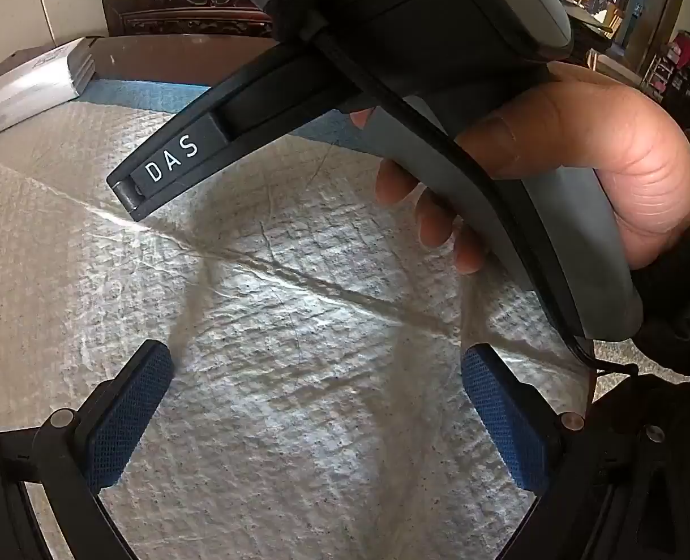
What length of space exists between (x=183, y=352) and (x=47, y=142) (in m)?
0.207

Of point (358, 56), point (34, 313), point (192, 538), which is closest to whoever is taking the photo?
point (358, 56)

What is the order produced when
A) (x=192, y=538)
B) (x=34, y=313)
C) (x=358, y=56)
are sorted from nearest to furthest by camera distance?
(x=358, y=56)
(x=192, y=538)
(x=34, y=313)

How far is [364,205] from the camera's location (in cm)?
15.2

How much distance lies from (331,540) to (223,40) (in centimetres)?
35.5

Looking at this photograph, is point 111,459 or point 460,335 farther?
point 460,335

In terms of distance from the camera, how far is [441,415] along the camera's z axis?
0.109 metres

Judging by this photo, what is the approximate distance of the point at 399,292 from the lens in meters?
0.131

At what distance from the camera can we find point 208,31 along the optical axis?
48.1 centimetres

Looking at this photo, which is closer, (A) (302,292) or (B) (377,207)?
(A) (302,292)

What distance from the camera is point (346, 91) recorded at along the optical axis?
65mm

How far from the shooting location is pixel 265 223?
0.143 metres

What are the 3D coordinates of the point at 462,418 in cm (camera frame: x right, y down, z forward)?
(4.1, 4.7, 10.8)

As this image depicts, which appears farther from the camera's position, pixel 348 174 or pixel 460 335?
pixel 348 174

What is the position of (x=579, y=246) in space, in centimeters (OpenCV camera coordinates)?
(7.2, -0.9, 8.9)

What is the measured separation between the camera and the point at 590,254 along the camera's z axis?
0.089m

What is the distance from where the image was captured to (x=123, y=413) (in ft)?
0.242

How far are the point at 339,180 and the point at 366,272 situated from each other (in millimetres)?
51

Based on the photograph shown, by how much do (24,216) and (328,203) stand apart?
178mm

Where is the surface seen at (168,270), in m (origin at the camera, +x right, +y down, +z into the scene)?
(-0.070, -0.003, 0.127)

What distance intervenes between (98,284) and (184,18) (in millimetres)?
630

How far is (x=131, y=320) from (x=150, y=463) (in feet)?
0.181

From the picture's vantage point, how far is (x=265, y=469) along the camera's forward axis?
0.311ft
